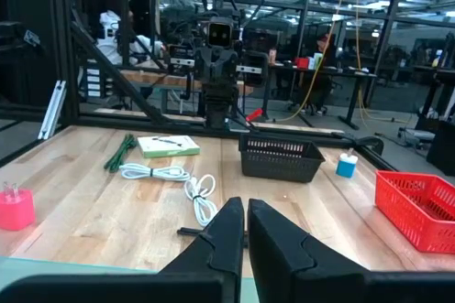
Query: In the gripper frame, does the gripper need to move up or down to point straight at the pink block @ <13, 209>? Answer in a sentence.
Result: Go down.
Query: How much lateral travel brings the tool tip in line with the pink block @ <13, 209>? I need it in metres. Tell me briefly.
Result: Best guess: 0.252m to the left.
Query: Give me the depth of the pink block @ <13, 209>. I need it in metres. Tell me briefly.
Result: Estimated at 0.341m.
